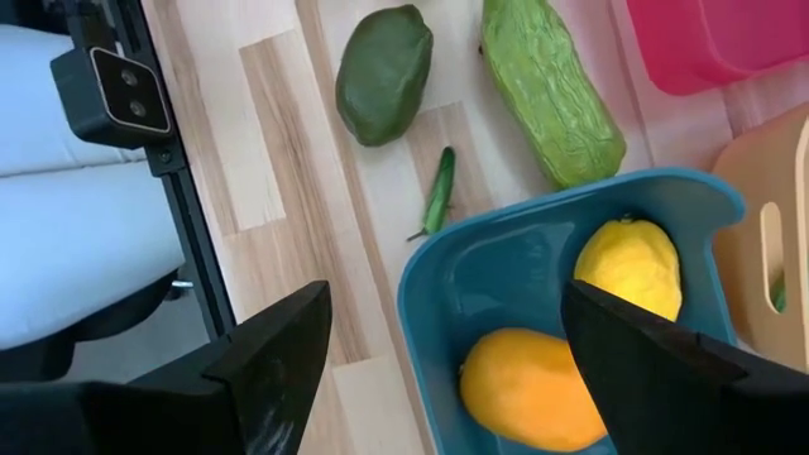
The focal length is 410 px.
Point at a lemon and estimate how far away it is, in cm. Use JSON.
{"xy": [627, 263], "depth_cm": 19.4}
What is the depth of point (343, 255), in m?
0.26
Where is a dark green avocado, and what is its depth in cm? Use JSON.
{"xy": [383, 73], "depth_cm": 20.4}
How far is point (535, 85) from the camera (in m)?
0.20
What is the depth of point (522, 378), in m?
0.20
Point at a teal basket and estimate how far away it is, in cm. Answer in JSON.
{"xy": [487, 272], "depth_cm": 24.5}
